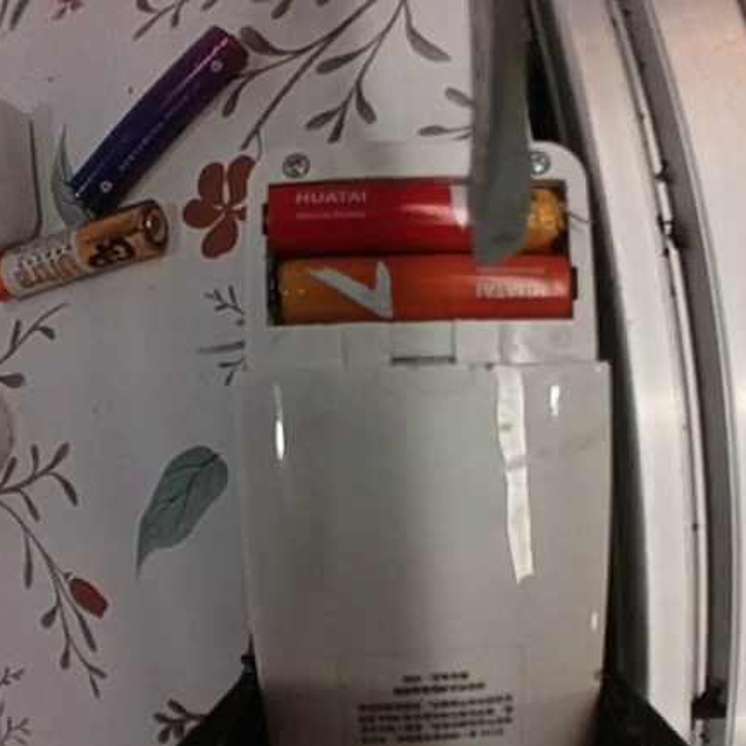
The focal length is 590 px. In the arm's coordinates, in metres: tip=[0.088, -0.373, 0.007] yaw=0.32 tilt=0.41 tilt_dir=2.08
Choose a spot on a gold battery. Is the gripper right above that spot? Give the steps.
Gold battery: at (130, 236)
Spot straight below the gripper: (431, 703)
Error right in the image ≈ -0.054 m
Error up in the image ≈ 0.082 m
Image right, in the arm's axes = (cos(yaw), sin(yaw)) = (cos(0.32), sin(0.32)) = (0.949, 0.315)
Image up, in the arm's axes = (-sin(yaw), cos(yaw)) = (-0.315, 0.949)
Move = error right × image right + error up × image up = -0.054 × (0.949, 0.315) + 0.082 × (-0.315, 0.949) = (-0.077, 0.061) m
Goal = tip + move = (0.088, -0.373) + (-0.077, 0.061) = (0.011, -0.312) m
Distance to move = √((-0.077)² + 0.061²) = 0.098 m
Lined up (within 0.02 m)? 0.098 ≥ 0.02, so no
